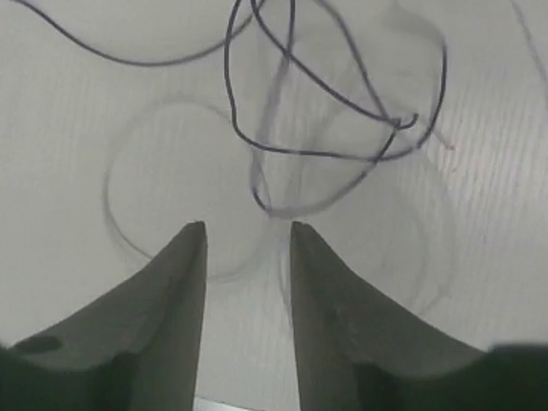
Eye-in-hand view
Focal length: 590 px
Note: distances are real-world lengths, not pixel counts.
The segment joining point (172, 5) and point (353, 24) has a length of 9.6 centimetres.
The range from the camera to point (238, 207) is 31.0 centimetres.
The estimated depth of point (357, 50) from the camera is 29.3 centimetres.
